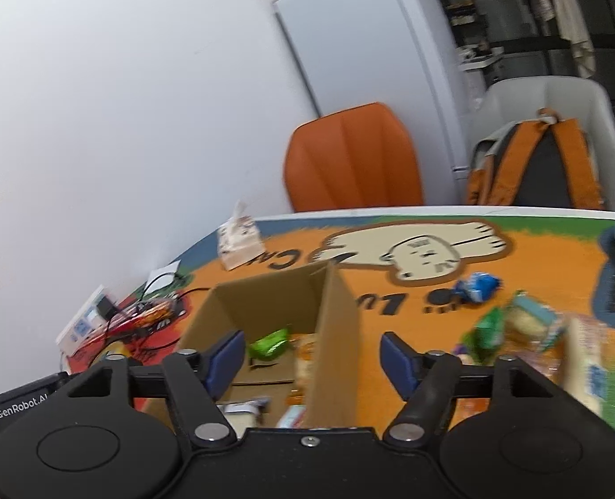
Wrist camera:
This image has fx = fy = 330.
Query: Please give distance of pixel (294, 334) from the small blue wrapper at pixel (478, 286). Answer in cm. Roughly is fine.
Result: 22
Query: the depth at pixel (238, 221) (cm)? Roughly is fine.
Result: 69
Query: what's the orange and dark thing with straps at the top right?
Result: It's a backpack resting on a pale chair.
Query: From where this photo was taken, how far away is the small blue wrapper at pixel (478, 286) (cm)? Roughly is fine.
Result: 33
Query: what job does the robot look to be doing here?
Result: Packing snack items into a box
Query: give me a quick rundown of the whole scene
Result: A black two-fingered gripper is over a table with a colorful cartoon-print cover. An open cardboard box with a few items in it sits on the table, with more shiny packets to its right and cables to its left. Behind the table are an orange chair and a pale chair with a backpack on it, next to a white wall.
